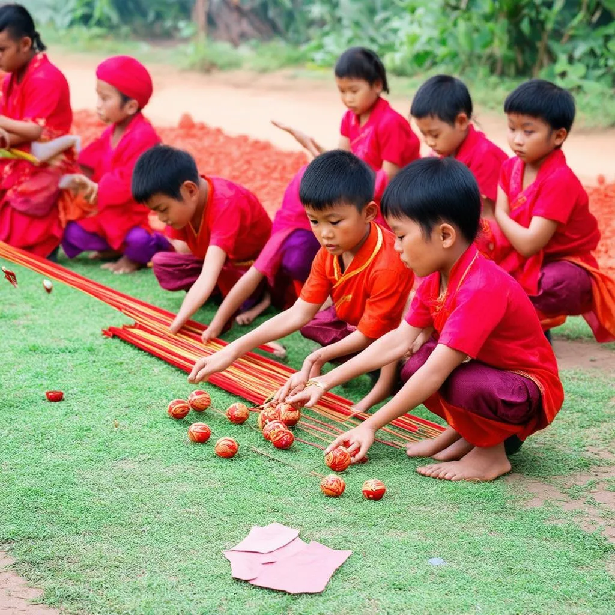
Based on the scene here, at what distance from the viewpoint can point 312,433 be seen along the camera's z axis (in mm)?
3559

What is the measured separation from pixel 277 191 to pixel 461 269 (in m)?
4.83

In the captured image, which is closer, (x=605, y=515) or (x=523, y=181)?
(x=605, y=515)

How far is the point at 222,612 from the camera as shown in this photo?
2369 millimetres

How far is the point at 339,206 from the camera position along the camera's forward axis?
3.53 metres

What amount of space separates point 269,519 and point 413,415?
108 cm

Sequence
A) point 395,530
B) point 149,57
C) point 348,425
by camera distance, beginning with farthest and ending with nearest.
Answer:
point 149,57 > point 348,425 > point 395,530

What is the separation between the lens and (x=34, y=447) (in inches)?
130

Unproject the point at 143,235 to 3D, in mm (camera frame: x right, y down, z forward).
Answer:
(-1046, -459, 5805)

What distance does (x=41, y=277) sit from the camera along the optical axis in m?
5.57

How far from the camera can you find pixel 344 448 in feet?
10.5

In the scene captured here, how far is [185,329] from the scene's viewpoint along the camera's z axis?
4566 mm

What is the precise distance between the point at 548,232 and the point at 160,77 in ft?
33.2

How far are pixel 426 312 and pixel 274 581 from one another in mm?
1207

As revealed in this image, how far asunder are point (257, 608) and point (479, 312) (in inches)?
47.7

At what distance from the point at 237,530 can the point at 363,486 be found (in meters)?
0.48

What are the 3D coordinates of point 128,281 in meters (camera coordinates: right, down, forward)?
(-1.12, -0.16, 5.68)

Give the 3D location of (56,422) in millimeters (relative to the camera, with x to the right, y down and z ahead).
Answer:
(-976, 448, 3537)

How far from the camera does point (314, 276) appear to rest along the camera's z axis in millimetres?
3816

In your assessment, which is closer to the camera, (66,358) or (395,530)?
(395,530)

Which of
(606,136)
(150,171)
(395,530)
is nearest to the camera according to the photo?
(395,530)

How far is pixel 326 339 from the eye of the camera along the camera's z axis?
4.25 meters

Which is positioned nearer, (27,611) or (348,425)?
(27,611)
